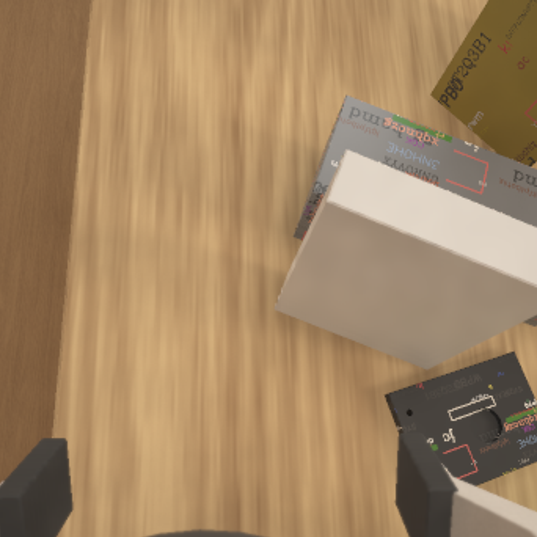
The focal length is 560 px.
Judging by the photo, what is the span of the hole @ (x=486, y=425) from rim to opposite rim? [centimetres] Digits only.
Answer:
2.2
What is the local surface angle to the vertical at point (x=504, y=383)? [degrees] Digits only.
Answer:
90
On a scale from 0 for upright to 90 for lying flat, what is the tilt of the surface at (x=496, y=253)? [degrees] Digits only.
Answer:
90
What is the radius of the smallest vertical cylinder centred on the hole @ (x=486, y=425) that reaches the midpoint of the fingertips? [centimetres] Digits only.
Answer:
18.0
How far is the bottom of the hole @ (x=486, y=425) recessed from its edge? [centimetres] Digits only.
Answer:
0.5
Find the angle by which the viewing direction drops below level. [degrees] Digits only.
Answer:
67
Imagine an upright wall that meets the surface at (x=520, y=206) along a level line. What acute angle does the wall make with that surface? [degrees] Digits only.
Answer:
90
